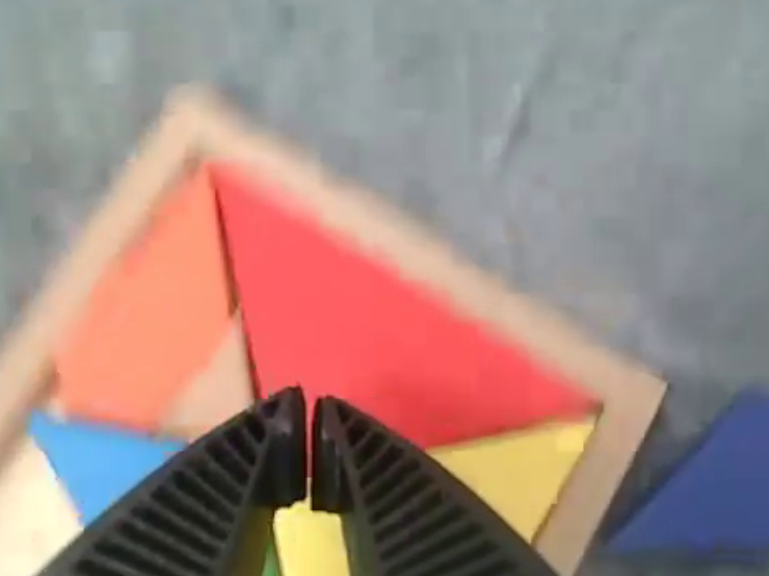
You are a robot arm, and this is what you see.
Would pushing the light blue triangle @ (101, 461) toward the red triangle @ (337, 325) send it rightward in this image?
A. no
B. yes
B. yes

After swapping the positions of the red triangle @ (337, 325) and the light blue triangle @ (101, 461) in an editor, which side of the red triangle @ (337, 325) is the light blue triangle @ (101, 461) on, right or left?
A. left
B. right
B. right

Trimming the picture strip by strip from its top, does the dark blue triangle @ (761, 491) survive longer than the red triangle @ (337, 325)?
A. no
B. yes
B. yes

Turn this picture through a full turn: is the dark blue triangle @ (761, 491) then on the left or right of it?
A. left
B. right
B. right

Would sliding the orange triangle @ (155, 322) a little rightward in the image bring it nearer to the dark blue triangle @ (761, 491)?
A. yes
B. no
A. yes

